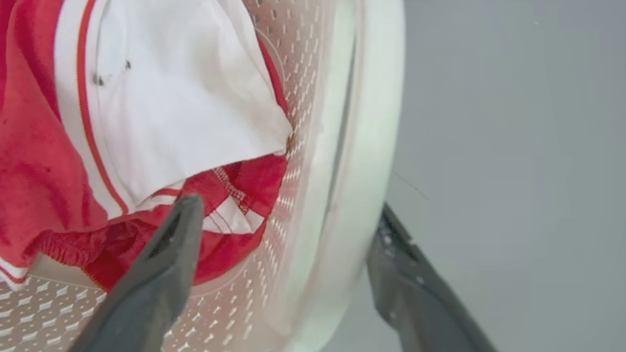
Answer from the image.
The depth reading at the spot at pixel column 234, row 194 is 23.2 cm.
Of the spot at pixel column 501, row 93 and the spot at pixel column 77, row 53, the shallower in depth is the spot at pixel column 77, row 53.
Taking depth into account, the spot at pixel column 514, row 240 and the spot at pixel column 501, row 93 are 11.8 cm apart.
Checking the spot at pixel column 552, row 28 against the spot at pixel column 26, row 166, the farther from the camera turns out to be the spot at pixel column 552, row 28.
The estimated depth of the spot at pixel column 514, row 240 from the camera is 32.0 cm.
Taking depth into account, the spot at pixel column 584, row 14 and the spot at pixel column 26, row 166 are 41.5 cm apart.
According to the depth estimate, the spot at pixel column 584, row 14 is 34.1 cm from the camera.
